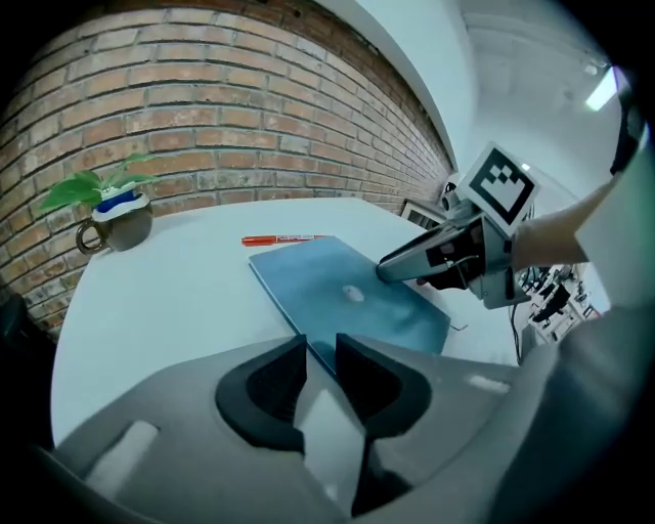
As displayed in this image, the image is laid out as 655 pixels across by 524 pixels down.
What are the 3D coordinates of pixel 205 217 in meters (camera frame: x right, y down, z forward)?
(-0.235, -0.081, 0.256)

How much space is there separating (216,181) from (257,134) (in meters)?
0.180

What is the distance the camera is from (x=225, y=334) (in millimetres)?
106

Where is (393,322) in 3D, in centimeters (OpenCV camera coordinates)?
(6.7, 6.3, 13.6)

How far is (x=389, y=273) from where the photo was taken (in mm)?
176

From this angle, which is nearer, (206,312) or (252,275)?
(206,312)

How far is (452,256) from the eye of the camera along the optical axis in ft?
0.428

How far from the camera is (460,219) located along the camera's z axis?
132 millimetres

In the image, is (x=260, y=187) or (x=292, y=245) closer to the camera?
(x=292, y=245)

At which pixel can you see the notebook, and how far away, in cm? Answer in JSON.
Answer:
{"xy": [338, 297], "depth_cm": 15.4}

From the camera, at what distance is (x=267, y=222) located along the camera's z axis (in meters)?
0.282

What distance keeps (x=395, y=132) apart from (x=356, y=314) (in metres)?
1.053

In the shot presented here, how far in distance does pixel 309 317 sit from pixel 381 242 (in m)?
0.238

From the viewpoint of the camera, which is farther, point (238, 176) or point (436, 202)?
point (436, 202)

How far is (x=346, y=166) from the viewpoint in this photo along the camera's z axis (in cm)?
64.1

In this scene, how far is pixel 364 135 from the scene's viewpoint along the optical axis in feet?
1.968

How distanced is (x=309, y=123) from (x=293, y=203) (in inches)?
12.29

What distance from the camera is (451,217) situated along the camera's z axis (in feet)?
0.498
